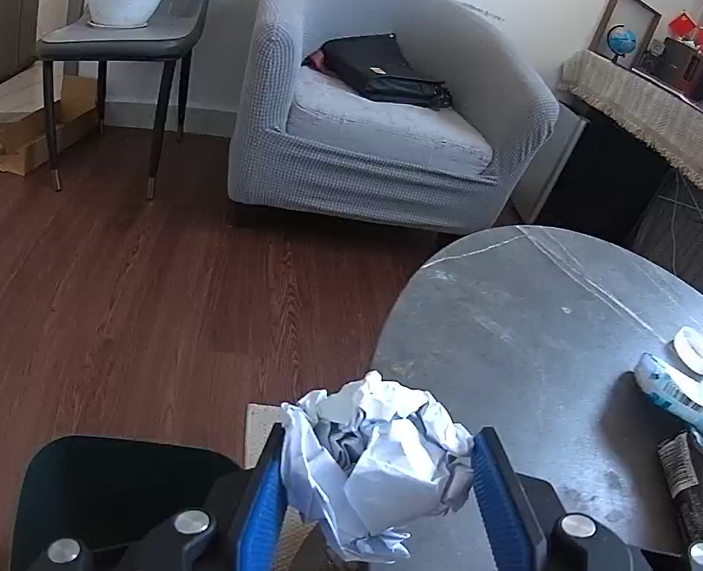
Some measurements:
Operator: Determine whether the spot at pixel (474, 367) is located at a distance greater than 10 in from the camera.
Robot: no
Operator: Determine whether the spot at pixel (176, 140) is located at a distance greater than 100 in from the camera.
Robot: no
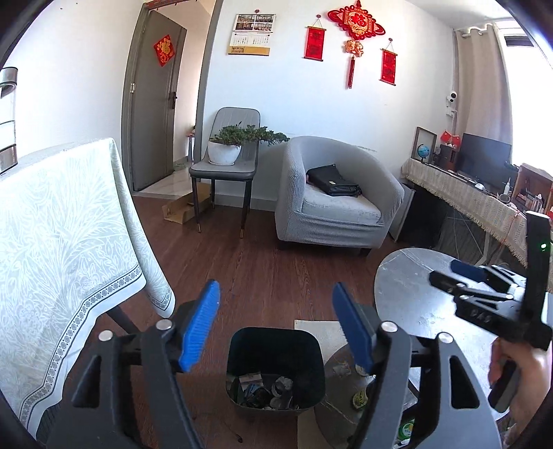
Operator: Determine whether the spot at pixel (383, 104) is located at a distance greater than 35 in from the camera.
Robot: yes
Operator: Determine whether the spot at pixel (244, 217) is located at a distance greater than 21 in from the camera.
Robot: yes
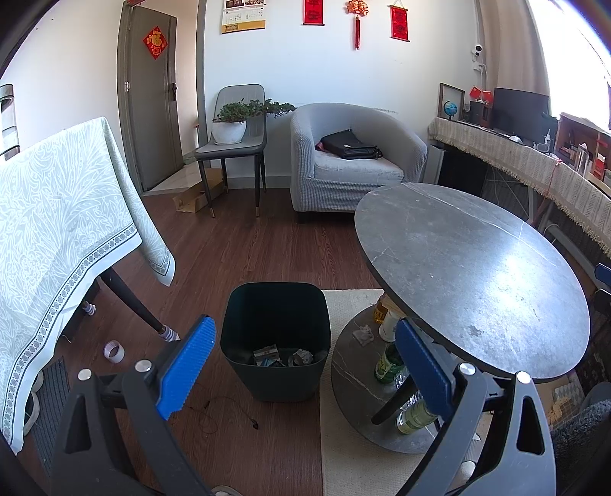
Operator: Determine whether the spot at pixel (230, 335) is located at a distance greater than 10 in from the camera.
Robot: yes
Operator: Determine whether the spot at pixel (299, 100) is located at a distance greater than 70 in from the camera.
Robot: no
